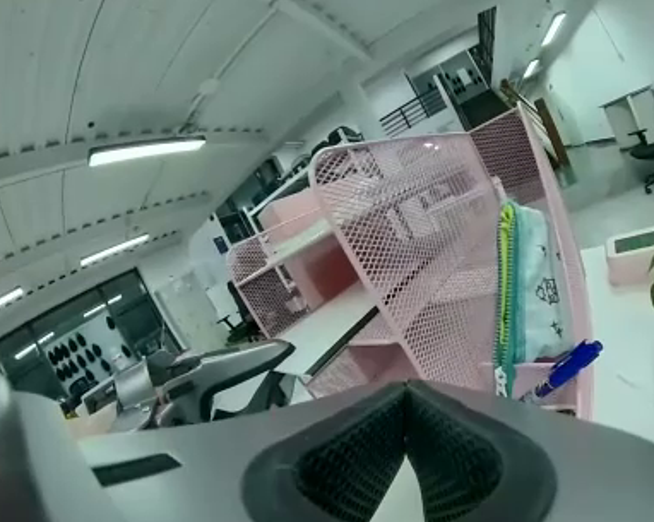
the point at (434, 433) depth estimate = 3.1 inches
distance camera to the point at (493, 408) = 2.8 inches
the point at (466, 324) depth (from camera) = 7.3 inches
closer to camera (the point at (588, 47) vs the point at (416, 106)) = the point at (588, 47)
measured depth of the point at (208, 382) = 7.9 inches
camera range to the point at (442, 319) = 6.8 inches
